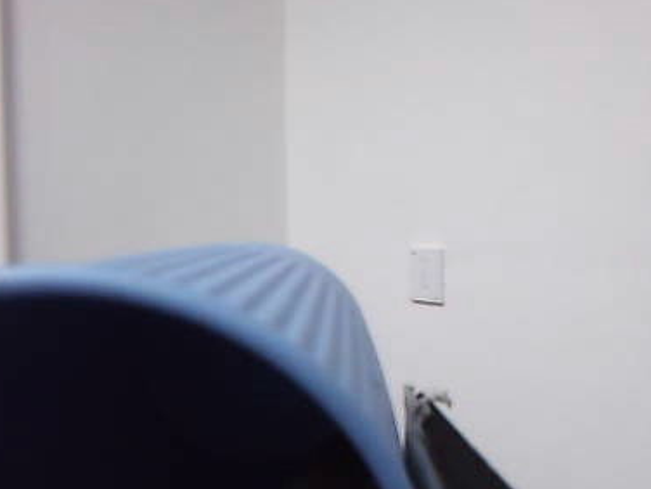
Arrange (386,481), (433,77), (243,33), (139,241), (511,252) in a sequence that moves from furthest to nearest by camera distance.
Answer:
(243,33)
(139,241)
(433,77)
(511,252)
(386,481)

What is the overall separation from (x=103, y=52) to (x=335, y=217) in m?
0.44

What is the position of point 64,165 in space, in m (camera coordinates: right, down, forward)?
(-0.387, -0.117, 1.224)

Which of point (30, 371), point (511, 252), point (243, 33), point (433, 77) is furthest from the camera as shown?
point (243, 33)

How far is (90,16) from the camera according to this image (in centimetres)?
123.8

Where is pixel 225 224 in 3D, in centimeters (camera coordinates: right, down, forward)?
(-17.2, -3.4, 139.0)

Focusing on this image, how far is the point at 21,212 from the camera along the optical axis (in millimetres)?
1189

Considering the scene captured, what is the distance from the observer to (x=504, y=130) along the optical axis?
42.41 inches

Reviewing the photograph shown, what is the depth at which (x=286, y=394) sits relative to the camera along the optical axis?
19.6 cm

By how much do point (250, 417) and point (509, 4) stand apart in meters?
0.99

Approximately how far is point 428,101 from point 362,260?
0.29 m

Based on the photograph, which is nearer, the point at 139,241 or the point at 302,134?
the point at 139,241

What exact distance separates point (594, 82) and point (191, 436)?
89.7cm

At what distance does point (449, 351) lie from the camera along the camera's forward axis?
3.743 ft

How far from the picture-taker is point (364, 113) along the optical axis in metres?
1.29

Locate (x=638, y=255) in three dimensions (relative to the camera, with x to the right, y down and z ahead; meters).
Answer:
(0.376, 0.013, 0.910)

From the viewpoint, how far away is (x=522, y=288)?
1.04 meters

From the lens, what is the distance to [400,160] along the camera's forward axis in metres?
1.23

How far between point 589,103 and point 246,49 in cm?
65.3

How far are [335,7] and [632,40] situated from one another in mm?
566

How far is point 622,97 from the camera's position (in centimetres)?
94.1

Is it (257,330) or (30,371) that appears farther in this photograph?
(30,371)
